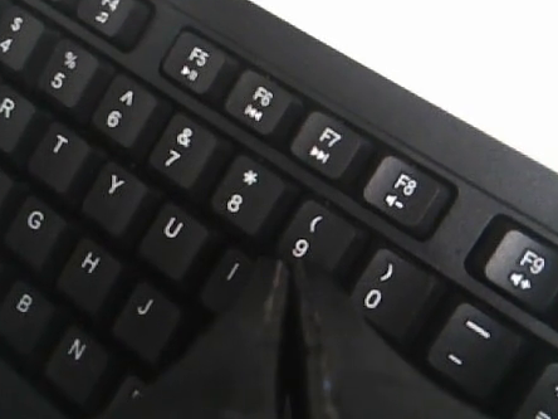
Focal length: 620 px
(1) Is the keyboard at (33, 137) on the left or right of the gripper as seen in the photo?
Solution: Left
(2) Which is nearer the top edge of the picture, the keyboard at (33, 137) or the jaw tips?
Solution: The keyboard at (33, 137)
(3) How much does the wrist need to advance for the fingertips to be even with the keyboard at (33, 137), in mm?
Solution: 52 millimeters
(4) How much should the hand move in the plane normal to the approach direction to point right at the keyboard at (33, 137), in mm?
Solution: 65 millimeters to the left; 23 millimeters up
